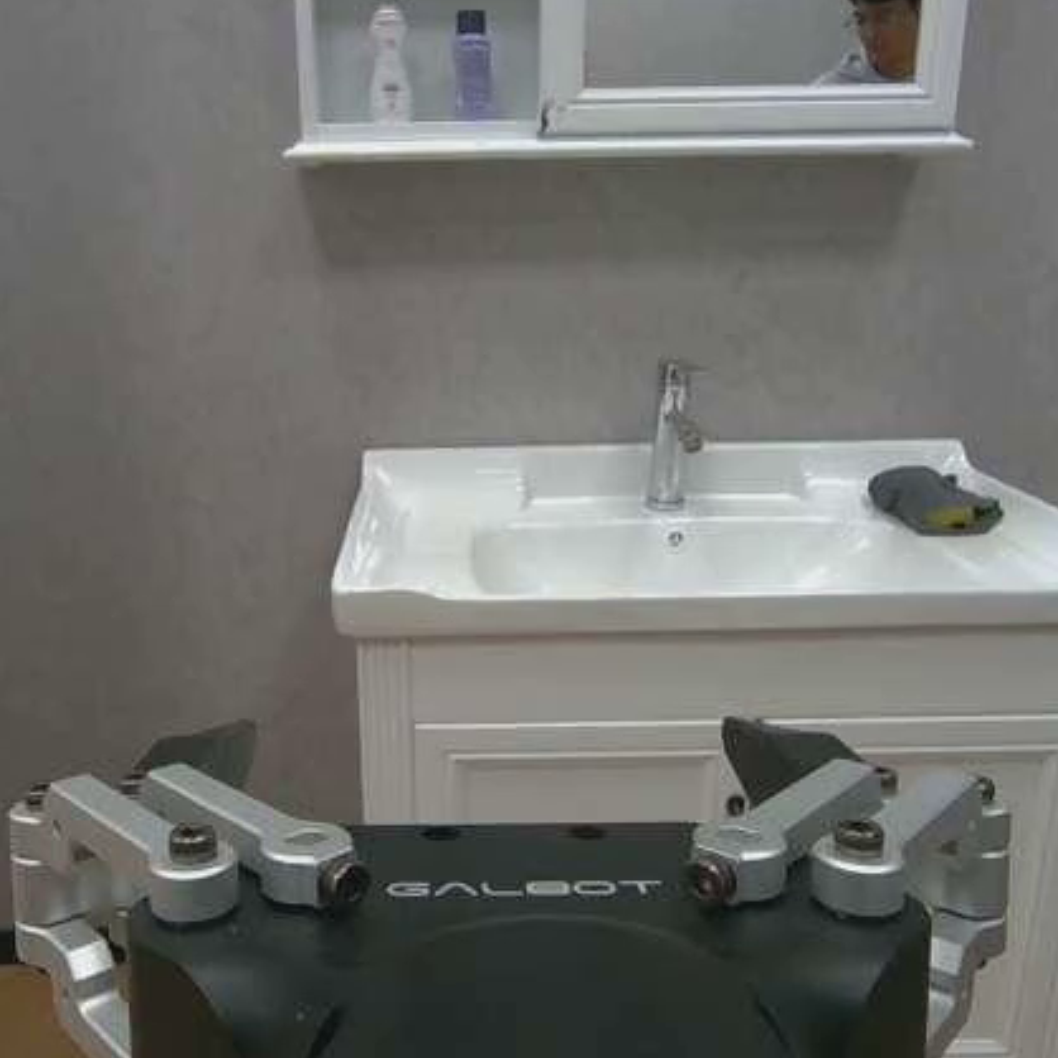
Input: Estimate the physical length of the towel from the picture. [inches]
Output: about 6.0 in
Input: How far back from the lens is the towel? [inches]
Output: about 46.6 in
